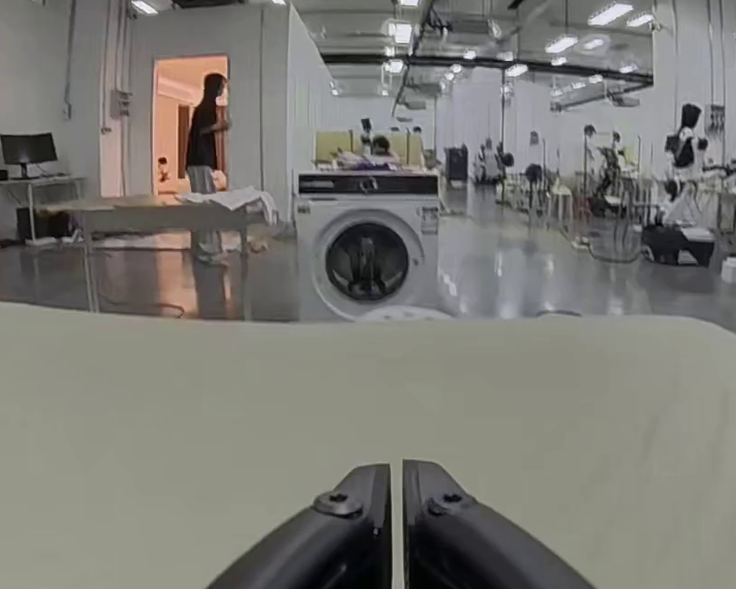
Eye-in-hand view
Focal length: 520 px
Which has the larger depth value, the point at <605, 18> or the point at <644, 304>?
point at <605, 18>
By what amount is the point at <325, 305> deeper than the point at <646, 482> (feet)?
5.6
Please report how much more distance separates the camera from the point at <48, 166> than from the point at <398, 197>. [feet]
11.8
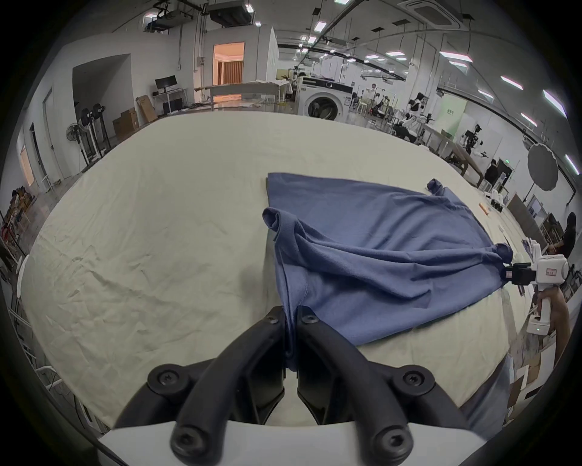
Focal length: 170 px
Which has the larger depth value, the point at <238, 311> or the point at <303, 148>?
point at <303, 148>
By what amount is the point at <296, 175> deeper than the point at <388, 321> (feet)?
0.5
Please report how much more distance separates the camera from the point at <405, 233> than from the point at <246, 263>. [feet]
0.1
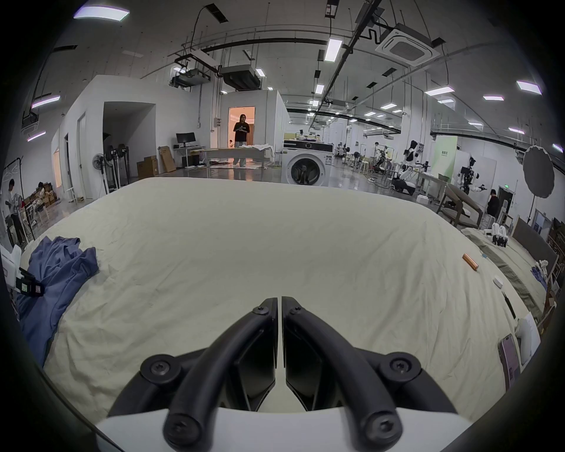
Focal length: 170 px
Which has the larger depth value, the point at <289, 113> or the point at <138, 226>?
point at <289, 113>
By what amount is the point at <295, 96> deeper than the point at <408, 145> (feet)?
6.1
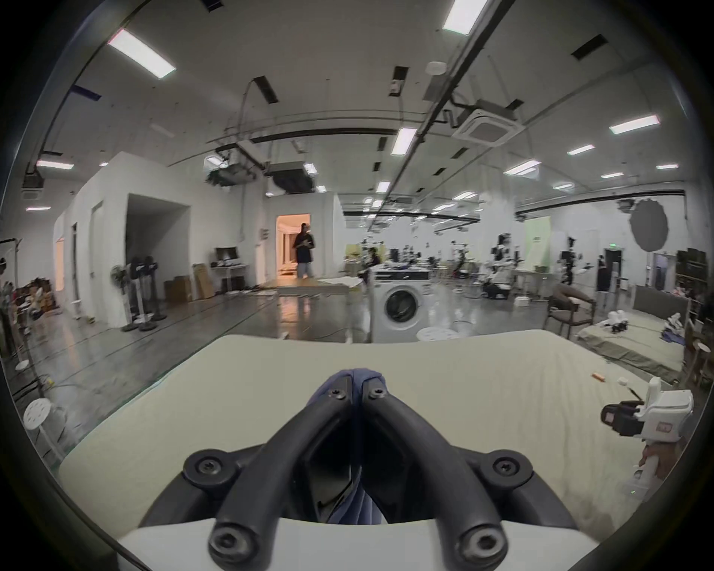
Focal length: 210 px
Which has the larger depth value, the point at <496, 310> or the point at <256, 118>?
point at <256, 118>
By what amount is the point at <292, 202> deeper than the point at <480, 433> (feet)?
20.6
